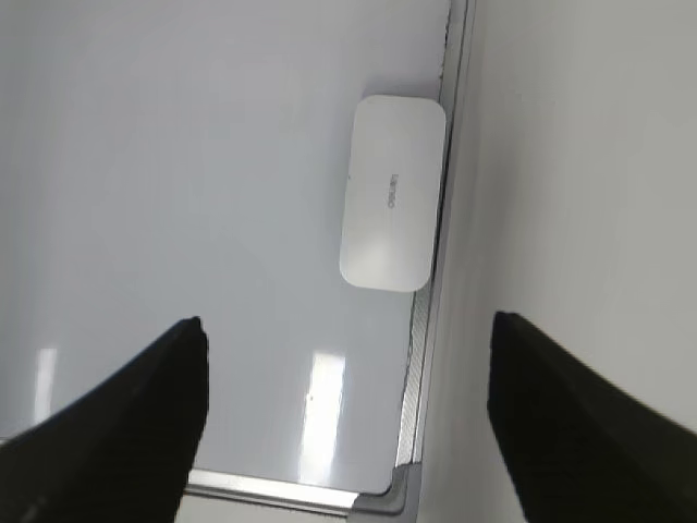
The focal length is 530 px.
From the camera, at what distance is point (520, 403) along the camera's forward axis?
3.98 inches

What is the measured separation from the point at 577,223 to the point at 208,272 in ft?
0.880

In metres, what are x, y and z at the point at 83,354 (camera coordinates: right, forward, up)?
(-0.197, 0.396, -0.083)

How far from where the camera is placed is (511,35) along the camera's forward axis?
389 millimetres

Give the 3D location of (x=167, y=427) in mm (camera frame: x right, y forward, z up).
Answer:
(-33, 97, -33)

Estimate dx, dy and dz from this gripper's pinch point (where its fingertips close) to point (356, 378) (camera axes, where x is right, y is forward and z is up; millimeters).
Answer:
(5, 262, -73)

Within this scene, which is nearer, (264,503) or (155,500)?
(155,500)

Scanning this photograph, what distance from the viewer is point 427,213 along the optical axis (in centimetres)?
36.5

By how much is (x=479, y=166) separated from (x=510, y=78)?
0.218 feet

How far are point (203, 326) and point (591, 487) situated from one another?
34.8cm

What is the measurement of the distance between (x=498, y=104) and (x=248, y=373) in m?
0.266

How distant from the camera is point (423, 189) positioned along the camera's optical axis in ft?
1.195

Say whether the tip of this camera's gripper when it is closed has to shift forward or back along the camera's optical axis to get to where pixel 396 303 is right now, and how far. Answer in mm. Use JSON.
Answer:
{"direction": "forward", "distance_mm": 262}

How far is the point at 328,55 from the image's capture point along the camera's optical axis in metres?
0.394

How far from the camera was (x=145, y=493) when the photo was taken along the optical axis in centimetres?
8.8

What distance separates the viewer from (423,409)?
37.8 cm

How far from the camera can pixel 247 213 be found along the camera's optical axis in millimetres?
393

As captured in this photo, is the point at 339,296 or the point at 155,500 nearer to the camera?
the point at 155,500

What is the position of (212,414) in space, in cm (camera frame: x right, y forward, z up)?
(-10.0, 38.8, -12.5)

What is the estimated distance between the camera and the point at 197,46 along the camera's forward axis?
39.9 cm

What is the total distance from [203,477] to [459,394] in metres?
0.193

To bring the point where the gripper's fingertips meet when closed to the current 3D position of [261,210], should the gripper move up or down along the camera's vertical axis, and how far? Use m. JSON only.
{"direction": "up", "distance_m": 0.048}

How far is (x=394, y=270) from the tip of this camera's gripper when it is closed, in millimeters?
245

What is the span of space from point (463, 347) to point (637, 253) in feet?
0.454
